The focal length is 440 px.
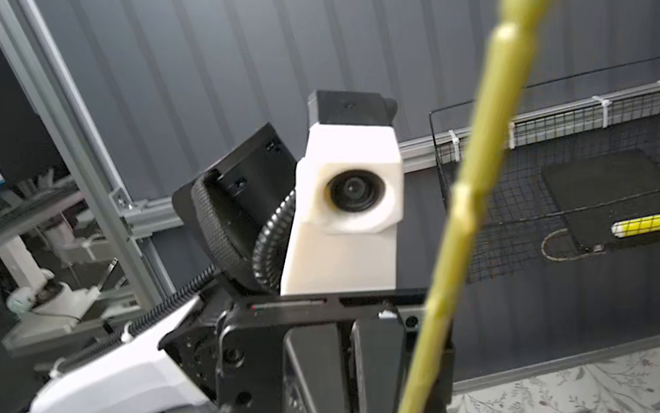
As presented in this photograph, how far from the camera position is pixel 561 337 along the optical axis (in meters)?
0.71

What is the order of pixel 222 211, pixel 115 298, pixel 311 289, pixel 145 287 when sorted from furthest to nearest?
1. pixel 115 298
2. pixel 145 287
3. pixel 222 211
4. pixel 311 289

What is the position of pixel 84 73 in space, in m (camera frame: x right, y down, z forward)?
(-0.288, -0.152, 0.583)

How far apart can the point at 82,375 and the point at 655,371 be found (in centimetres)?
71.2

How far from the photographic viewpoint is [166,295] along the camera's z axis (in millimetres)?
708

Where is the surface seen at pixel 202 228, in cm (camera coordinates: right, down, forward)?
(-6.7, 1.0, 25.6)

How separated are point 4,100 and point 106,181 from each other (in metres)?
0.20

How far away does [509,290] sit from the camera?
0.68 metres

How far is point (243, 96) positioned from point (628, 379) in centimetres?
66.2

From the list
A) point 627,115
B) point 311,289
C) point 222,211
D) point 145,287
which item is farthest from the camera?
point 145,287

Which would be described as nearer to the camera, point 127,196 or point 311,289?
point 311,289

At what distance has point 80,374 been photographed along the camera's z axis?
0.39 meters

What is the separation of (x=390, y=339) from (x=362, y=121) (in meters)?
0.08

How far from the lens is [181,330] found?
306 millimetres

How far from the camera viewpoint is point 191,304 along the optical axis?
32.9 cm

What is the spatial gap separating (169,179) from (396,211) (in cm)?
53.1

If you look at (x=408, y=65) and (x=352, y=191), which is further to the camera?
(x=408, y=65)

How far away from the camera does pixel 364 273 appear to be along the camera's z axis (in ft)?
0.63

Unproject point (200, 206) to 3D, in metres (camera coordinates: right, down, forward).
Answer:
(-0.066, -0.001, 0.251)

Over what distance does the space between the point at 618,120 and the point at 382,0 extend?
33.6 centimetres

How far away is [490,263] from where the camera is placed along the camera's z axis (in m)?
0.65

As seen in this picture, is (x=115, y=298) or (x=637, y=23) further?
(x=115, y=298)

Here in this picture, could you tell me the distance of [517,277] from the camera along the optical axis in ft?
2.20
